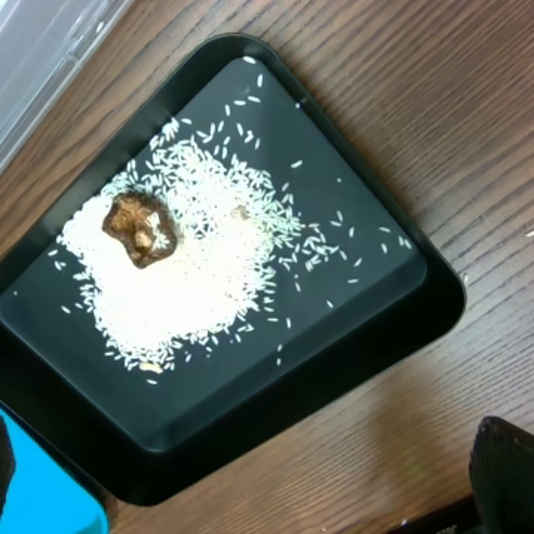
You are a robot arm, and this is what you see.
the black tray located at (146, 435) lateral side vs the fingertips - Left.
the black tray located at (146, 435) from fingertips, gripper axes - Left 7.1 cm, down 19.5 cm and forward 20.3 cm.
